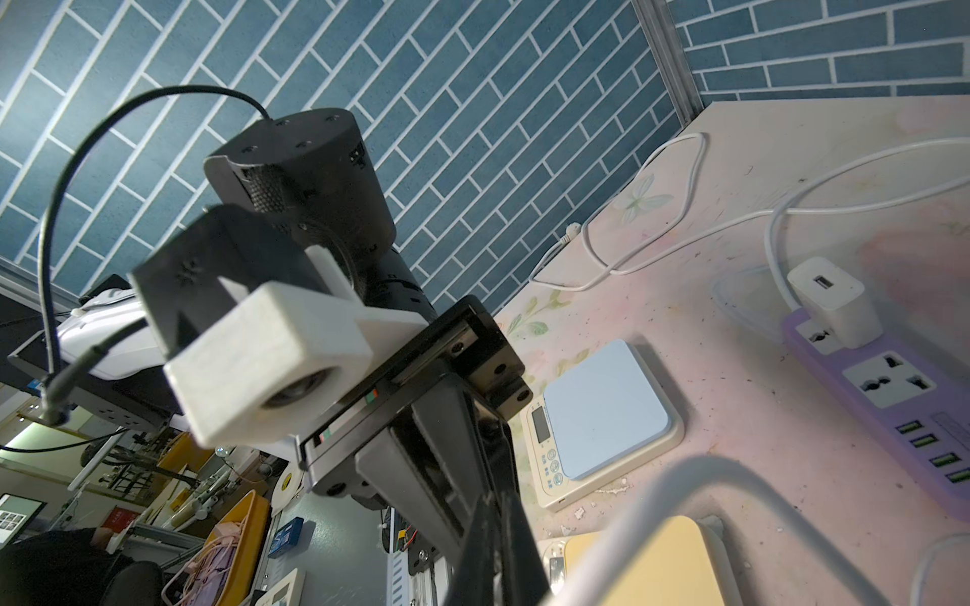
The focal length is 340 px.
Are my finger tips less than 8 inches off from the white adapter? No.
